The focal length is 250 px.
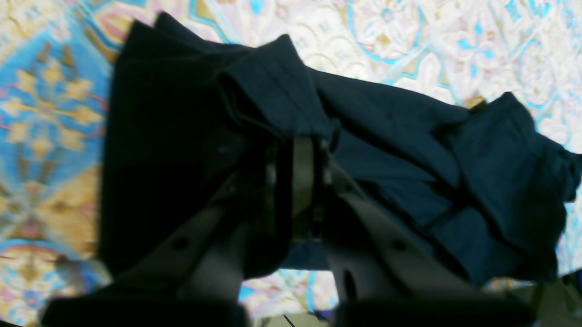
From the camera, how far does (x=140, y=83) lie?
163 millimetres

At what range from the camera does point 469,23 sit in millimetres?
276

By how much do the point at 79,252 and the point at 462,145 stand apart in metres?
0.34

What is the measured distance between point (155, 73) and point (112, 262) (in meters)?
0.13

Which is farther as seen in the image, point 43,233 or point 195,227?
point 43,233

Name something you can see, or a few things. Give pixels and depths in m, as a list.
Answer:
- T-shirt (400, 136): 0.224 m

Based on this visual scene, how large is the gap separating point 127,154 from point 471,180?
307 millimetres

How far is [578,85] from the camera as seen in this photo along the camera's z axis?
0.36 meters

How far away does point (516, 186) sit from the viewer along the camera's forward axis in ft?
0.92

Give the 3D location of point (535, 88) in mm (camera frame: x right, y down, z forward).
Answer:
(319, -104, 324)

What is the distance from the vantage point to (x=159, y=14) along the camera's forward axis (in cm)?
17.6

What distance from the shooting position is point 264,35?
0.20 m

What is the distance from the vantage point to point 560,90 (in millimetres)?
344

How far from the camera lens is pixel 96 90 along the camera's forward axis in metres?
0.17

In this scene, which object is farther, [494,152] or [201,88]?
[494,152]

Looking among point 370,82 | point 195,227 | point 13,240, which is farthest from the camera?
point 370,82

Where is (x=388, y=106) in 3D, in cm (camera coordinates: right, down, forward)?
(8.5, -5.4, 22.4)

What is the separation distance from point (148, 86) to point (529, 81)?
1.431 ft
